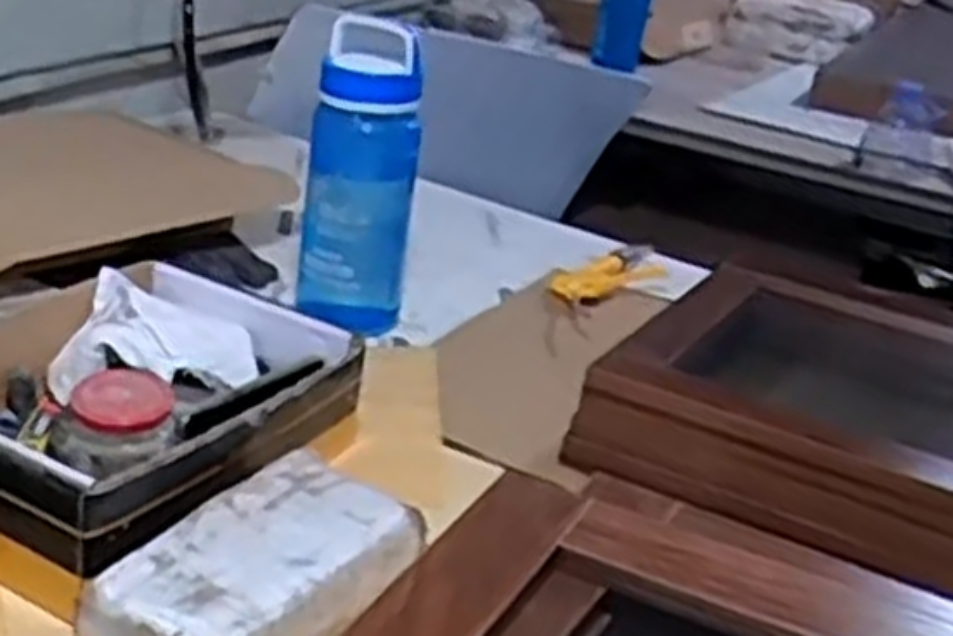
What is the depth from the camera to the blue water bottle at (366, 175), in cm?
119.9
